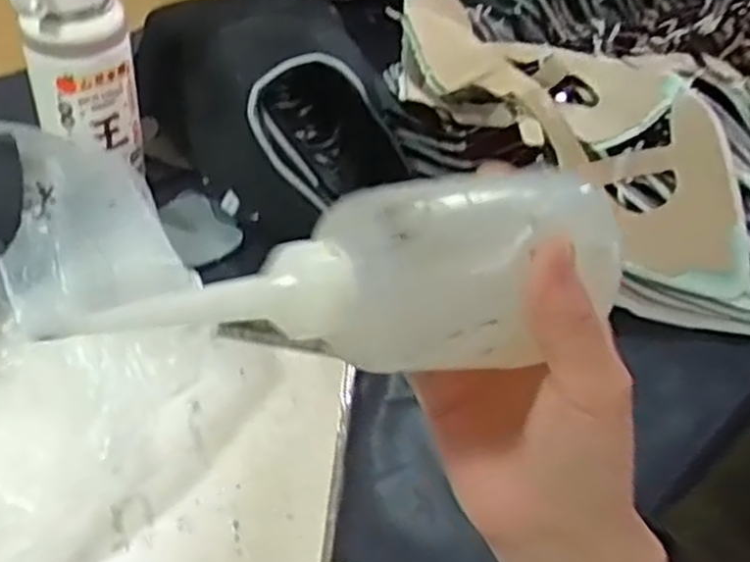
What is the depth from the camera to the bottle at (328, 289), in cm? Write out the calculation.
Edges: (32, 322), (616, 292)
True span across the view ≈ 17.8 cm
Span in the image = √((616 - 32)² + (322 - 292)²) = 585 px
Focal length ≈ 790 px
Distance = focal length · true span / span in the image = 790 · 17.8 / 585 = 24.0 cm
